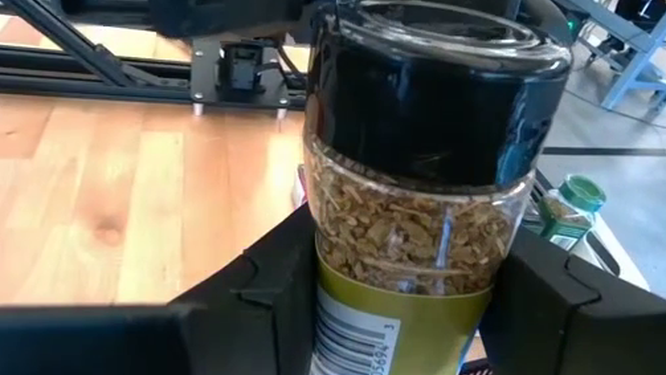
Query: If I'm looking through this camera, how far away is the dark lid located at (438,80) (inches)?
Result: Roughly 2 inches from the viewpoint.
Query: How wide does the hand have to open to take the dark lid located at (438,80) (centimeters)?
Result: 4 centimeters, roughly.
